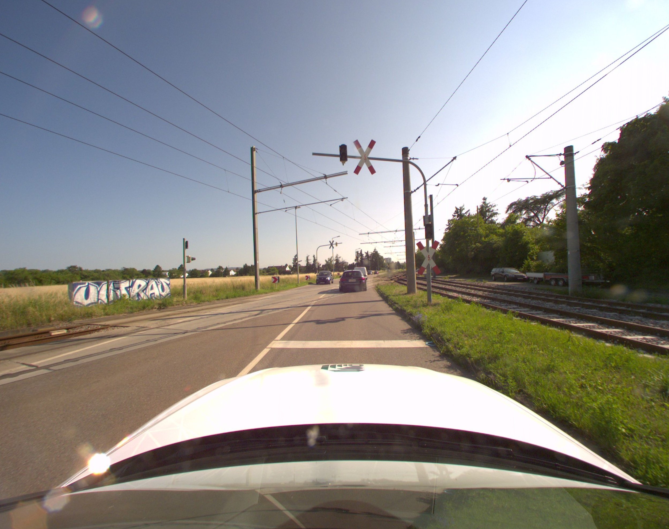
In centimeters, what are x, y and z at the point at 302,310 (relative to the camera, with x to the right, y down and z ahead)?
(-115, 165, 947)

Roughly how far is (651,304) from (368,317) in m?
10.1

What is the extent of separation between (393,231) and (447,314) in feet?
114

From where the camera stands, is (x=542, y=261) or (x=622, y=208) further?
(x=542, y=261)

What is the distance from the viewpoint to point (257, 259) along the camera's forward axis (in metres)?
19.1

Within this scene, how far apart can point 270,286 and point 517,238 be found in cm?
2775

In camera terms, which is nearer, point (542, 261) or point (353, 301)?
point (353, 301)

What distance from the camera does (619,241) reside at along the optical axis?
15740 mm

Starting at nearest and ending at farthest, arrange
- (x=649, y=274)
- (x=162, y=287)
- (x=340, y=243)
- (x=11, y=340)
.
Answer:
(x=11, y=340) < (x=162, y=287) < (x=649, y=274) < (x=340, y=243)

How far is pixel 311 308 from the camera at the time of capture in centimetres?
981

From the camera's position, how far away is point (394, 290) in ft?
49.1

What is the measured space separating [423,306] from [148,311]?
10826 mm

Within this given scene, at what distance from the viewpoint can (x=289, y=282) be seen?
28044 millimetres

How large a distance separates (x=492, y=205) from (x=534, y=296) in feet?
241

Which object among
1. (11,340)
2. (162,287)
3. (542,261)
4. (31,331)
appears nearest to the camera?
(11,340)

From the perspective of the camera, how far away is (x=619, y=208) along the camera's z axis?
1550 cm

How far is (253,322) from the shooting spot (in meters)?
7.33

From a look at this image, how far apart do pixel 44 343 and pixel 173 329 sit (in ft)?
7.74

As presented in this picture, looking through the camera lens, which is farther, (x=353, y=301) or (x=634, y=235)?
(x=634, y=235)

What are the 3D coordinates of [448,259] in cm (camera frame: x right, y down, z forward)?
(2038, -99, 4574)

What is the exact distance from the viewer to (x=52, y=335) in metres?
6.77

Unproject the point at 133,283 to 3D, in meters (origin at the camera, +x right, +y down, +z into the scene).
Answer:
(-9.87, 0.94, 12.90)

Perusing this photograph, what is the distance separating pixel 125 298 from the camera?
12.0 meters
